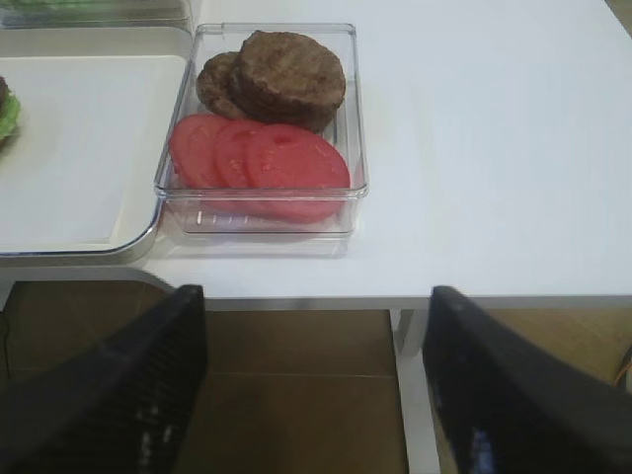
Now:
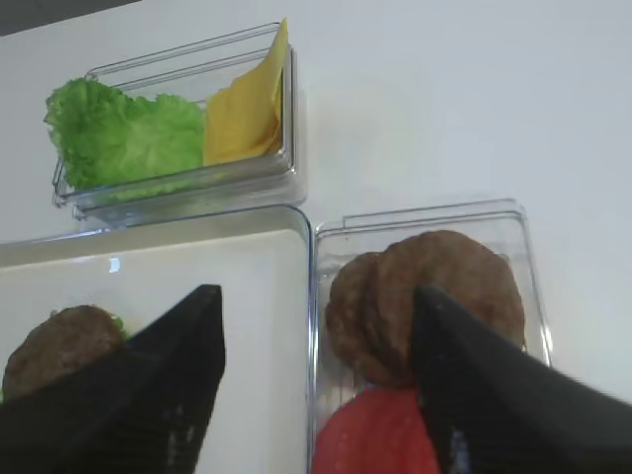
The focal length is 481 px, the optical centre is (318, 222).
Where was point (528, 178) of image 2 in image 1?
[364, 47]
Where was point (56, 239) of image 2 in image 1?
out of view
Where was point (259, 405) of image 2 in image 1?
[126, 153]
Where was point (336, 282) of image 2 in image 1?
[210, 60]
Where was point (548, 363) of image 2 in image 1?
[359, 135]
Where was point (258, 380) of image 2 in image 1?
[128, 139]
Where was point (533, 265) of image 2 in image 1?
[359, 88]
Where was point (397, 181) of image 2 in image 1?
hidden
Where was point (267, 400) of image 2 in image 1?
[134, 150]
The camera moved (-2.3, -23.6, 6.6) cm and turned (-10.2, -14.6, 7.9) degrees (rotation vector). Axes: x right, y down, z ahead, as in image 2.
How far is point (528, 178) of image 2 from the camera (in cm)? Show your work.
In image 1: (364, 47)
Lens distortion: small
With the camera's turn undone = (364, 47) rotated by (10.2, 14.6, -7.9) degrees = (468, -86)
Disparity in y = -86 - 178 = -264 px
Pixels from centre = -86 - 222 = -308 px
Depth = (focal length · move down - pixels from centre · move ahead) / disparity = (481 · (-23.6) - (-308) · 6.6) / (-264) = (-11351.6 - (-2032.8)) / (-264) = -9318.8 / (-264) = 35.3 cm
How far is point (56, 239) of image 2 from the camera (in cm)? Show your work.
In image 1: out of view, so can't triangulate
Depth by eye ≈ 42.2 cm
